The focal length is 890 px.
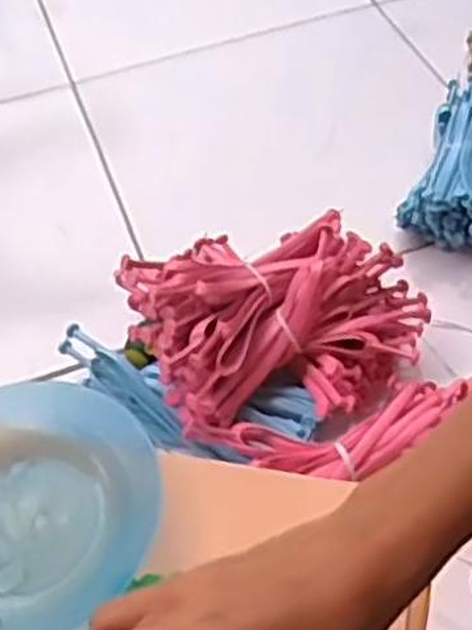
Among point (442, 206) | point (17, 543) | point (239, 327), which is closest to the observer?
point (17, 543)

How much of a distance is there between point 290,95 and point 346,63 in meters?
0.078

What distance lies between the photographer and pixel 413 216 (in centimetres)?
80.6

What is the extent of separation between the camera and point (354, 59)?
104.2cm

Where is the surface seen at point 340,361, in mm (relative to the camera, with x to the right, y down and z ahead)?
(84, 37, 714)

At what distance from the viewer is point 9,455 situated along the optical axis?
0.462 metres

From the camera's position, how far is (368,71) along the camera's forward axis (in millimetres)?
1049

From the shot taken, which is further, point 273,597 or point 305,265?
point 305,265

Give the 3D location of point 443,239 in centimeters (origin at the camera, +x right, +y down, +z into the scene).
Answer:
(19.1, -6.9, 80.7)

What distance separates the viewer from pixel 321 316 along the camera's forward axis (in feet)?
2.359

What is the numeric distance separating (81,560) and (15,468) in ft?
0.194

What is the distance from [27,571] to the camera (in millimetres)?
429

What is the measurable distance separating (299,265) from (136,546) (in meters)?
0.349

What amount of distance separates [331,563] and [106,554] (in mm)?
137

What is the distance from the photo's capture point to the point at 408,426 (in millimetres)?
683

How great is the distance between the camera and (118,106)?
3.471 ft

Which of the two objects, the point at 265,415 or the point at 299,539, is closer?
the point at 299,539

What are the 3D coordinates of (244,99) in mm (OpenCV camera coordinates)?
(10, -262, 1073)

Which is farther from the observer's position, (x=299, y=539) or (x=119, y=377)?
(x=119, y=377)

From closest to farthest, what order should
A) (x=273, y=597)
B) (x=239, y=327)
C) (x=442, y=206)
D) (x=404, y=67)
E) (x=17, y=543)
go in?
1. (x=273, y=597)
2. (x=17, y=543)
3. (x=239, y=327)
4. (x=442, y=206)
5. (x=404, y=67)

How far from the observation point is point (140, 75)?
1047 millimetres

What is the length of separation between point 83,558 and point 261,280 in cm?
33.3

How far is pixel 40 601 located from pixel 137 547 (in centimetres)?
4.7
